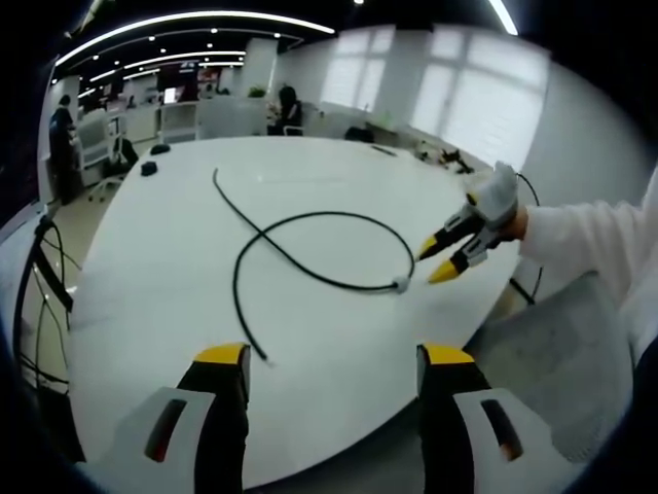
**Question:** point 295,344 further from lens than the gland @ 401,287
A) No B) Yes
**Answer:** A

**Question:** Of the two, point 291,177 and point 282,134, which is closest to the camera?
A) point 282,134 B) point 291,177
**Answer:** B

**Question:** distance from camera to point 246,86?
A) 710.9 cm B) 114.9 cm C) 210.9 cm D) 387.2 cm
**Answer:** D

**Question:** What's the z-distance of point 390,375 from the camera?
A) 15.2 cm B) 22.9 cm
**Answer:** B

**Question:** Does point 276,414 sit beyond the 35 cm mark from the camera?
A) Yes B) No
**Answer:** B

